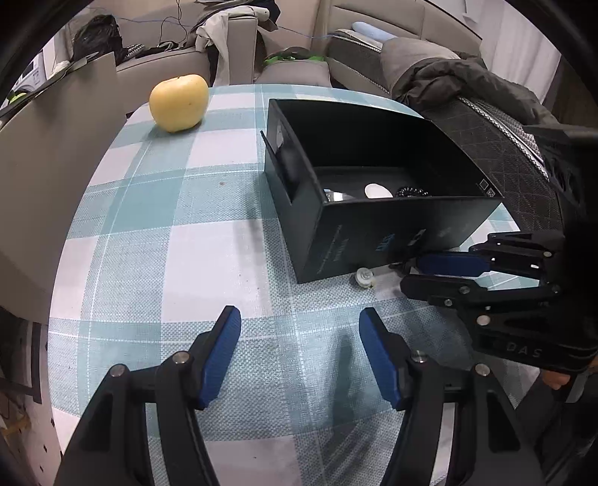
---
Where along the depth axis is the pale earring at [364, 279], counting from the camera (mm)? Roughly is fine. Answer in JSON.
{"answer_mm": 144}
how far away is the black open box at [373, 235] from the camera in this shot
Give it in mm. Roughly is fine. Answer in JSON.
{"answer_mm": 119}
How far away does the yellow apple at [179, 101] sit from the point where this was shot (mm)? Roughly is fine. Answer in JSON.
{"answer_mm": 194}
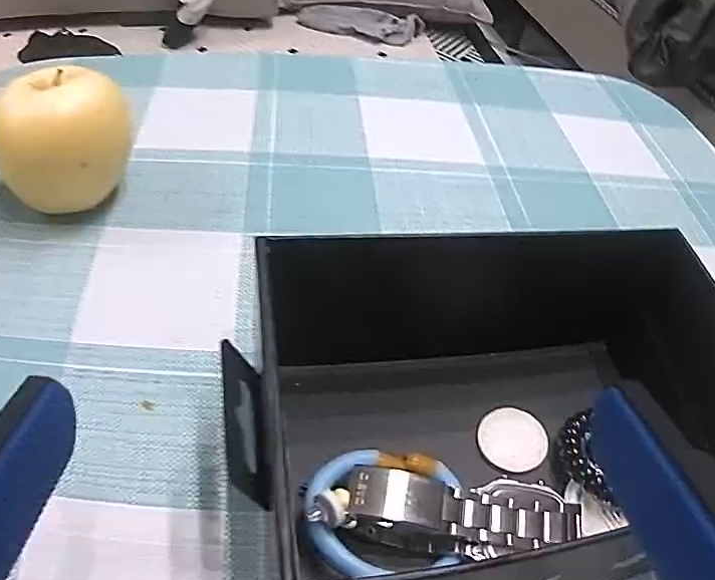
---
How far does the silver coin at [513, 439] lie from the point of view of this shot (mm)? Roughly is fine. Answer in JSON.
{"answer_mm": 237}
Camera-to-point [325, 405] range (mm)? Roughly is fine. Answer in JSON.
{"answer_mm": 241}
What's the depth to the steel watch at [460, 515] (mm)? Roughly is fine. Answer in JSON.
{"answer_mm": 191}
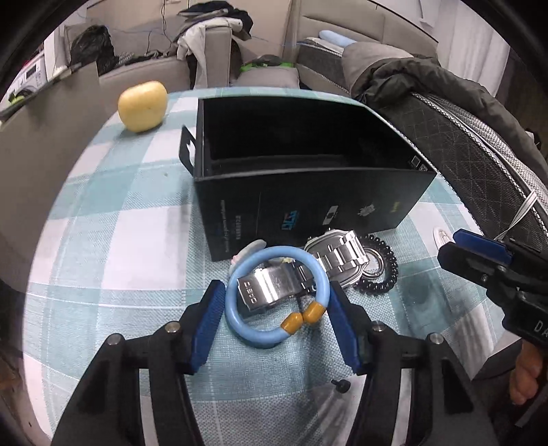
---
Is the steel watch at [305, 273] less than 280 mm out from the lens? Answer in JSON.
{"answer": true}
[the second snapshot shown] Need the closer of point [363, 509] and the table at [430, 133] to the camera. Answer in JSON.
{"answer": "point [363, 509]"}
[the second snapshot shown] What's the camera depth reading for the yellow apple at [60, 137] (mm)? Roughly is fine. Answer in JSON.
{"answer_mm": 252}
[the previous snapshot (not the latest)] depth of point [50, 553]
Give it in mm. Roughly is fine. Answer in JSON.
{"answer_mm": 181}
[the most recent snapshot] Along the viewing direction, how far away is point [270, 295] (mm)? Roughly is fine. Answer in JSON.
{"answer_mm": 108}
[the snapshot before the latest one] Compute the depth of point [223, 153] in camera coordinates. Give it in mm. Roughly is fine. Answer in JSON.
{"answer_mm": 350}
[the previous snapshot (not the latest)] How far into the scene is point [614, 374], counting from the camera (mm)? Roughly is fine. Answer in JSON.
{"answer_mm": 267}
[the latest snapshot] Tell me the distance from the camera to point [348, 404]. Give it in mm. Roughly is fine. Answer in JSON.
{"answer_mm": 93}
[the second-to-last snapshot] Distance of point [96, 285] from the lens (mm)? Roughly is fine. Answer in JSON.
{"answer_mm": 268}
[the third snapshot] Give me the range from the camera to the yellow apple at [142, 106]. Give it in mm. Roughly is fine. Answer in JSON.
{"answer_mm": 194}
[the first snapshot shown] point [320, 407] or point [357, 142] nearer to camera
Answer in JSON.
{"answer": "point [320, 407]"}
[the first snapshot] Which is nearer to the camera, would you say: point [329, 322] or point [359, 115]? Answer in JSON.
{"answer": "point [329, 322]"}
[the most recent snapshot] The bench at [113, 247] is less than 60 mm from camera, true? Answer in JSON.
{"answer": false}
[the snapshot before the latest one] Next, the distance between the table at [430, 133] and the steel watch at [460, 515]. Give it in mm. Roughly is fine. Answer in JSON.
{"answer_mm": 269}
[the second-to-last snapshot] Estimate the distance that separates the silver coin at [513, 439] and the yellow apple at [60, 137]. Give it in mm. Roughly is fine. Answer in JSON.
{"answer_mm": 235}
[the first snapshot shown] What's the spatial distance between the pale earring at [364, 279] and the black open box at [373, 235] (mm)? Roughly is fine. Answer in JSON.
{"answer_mm": 38}
